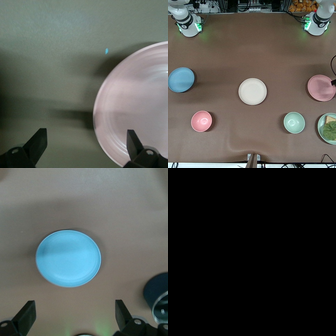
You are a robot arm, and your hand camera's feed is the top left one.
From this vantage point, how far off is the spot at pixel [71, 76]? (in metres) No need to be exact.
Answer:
0.20 metres
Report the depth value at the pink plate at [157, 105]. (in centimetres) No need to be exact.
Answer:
19 centimetres
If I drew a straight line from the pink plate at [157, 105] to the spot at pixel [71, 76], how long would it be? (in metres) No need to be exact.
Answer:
0.13 metres
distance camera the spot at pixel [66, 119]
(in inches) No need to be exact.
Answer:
8 inches
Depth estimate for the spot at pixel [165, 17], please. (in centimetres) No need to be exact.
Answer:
16 centimetres
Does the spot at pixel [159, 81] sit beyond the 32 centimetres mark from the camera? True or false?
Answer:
False
